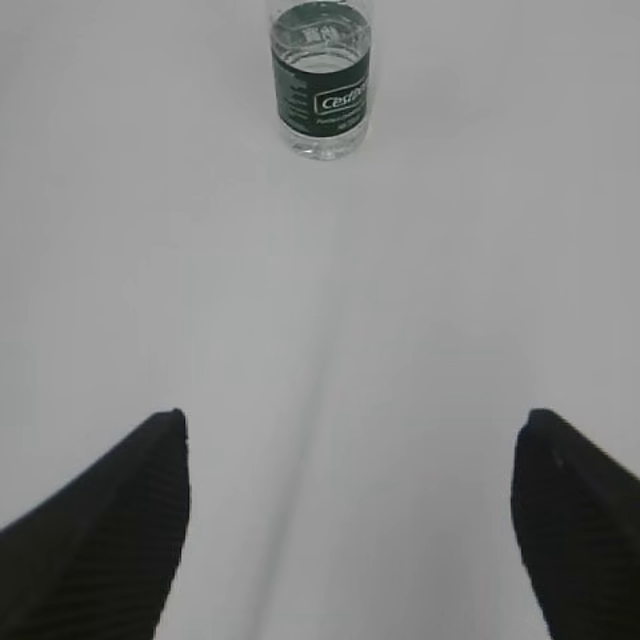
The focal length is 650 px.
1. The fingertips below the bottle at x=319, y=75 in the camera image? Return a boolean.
true
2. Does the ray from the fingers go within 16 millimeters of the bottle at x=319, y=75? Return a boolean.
false
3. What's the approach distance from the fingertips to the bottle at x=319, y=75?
approx. 30.2 centimeters
